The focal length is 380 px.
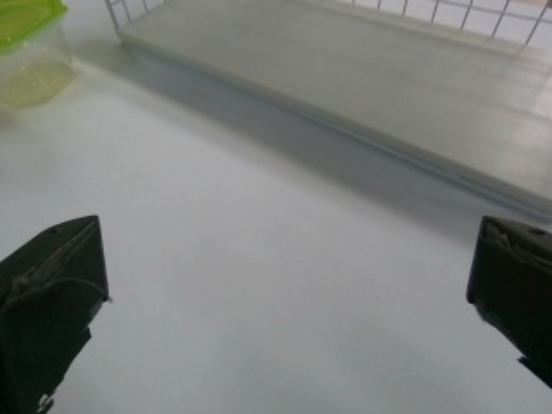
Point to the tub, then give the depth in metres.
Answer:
(7, 47), 0.261 metres

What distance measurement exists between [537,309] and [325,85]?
0.792ft

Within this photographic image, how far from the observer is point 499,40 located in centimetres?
31.2

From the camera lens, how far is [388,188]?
241 millimetres

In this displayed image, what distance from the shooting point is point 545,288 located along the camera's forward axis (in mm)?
71

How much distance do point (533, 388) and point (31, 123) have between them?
374mm

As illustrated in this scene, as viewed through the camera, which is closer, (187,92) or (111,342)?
(111,342)

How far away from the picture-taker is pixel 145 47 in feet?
1.135

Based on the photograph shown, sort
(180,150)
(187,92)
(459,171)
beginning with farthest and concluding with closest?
(187,92) → (180,150) → (459,171)

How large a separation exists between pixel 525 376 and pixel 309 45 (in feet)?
0.896

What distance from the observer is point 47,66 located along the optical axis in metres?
0.301

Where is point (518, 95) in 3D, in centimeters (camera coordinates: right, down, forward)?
(16.8, -7.8, 27.0)

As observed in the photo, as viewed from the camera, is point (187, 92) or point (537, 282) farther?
point (187, 92)

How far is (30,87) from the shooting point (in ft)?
0.985

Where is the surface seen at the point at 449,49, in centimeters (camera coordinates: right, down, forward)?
(13.9, -12.7, 30.8)

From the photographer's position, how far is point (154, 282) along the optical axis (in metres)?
0.209

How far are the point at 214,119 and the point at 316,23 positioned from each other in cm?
14.2

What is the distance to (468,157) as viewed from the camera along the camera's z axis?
234 millimetres
